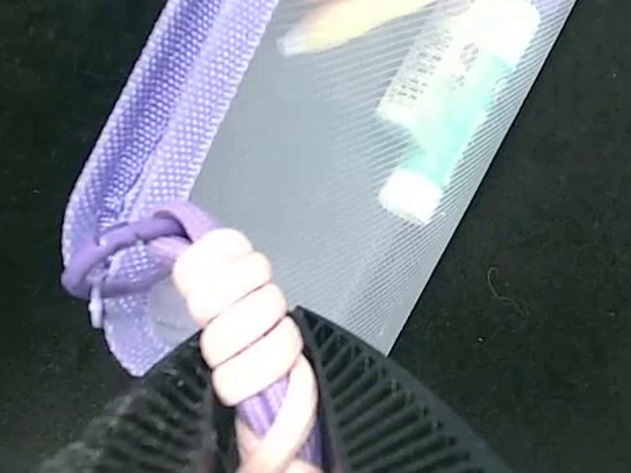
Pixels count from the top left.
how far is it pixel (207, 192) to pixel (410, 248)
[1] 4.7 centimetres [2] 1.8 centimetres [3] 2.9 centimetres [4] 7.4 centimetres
[4]
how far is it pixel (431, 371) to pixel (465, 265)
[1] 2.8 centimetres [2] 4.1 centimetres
[2]
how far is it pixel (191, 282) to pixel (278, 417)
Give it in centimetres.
2.8 centimetres
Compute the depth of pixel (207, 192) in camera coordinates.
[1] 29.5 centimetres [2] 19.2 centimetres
[2]
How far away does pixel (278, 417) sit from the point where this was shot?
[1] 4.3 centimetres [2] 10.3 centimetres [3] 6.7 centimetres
[2]
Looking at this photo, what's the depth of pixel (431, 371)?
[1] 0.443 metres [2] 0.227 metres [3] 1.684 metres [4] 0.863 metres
[2]
